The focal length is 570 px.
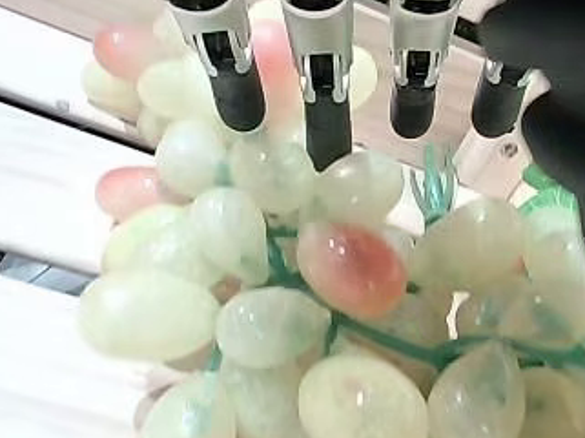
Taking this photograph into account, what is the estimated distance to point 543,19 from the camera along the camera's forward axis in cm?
5.2

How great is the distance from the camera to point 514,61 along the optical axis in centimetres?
5.9

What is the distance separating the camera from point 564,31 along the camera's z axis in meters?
0.050

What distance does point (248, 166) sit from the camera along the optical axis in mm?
176

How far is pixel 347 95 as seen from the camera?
166 millimetres

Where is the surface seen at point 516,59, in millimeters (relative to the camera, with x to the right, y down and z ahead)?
(24, -17, 59)

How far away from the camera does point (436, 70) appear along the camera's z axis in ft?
0.518

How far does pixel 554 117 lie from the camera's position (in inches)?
2.28

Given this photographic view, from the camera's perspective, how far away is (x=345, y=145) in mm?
178

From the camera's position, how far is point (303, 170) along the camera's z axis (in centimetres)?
17.5
